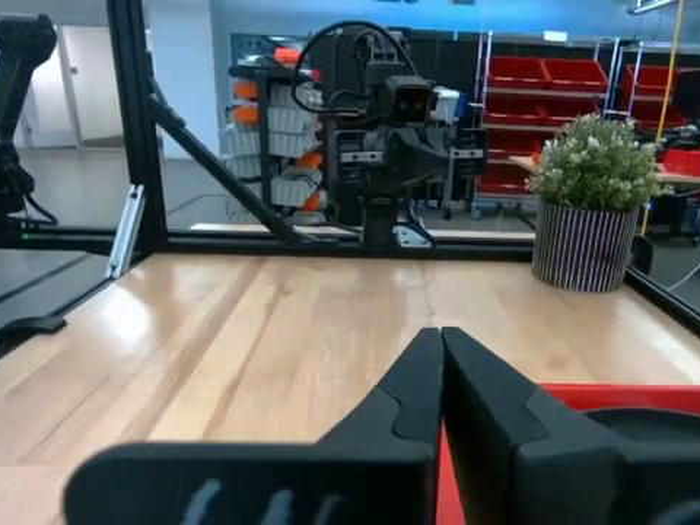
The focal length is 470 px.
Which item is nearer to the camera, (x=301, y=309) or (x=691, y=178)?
(x=301, y=309)

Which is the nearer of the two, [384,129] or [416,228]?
[384,129]

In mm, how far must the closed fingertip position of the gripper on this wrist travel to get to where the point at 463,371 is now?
28

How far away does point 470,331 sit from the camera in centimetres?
51.8

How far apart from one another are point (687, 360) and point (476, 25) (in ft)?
14.910

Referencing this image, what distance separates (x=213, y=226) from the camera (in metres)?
0.890

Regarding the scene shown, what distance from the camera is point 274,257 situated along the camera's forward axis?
761 mm

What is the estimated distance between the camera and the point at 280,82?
2865 millimetres

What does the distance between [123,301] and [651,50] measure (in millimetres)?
4914

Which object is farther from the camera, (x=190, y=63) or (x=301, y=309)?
(x=190, y=63)

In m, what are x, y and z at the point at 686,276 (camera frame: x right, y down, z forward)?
(2.182, 0.090, 2.854)

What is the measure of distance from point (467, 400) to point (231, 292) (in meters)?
0.573

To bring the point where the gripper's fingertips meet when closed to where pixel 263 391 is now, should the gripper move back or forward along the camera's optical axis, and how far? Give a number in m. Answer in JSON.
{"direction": "forward", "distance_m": 0.306}

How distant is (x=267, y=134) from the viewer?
2897 millimetres

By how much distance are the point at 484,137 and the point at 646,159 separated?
0.217m

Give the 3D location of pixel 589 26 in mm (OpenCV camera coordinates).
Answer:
(2236, -2199, 4179)

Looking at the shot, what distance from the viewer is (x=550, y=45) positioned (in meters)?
4.132

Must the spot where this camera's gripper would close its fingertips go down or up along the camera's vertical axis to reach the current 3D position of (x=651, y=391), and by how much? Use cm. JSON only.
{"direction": "down", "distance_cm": 8.9}

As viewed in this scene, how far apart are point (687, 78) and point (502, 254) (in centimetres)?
378.8

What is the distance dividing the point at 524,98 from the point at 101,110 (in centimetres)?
400.3

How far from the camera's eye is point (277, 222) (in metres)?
0.759

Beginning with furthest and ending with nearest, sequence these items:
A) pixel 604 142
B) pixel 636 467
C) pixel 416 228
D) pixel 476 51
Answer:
pixel 476 51
pixel 416 228
pixel 604 142
pixel 636 467

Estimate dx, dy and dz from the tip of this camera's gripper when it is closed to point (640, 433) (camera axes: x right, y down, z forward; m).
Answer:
(0.186, 0.103, 0.206)

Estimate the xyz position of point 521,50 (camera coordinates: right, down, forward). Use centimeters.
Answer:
(156.2, -193.4, 414.8)

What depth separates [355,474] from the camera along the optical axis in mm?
35

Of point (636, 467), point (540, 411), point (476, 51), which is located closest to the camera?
point (636, 467)

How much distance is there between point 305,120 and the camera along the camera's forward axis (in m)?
2.963
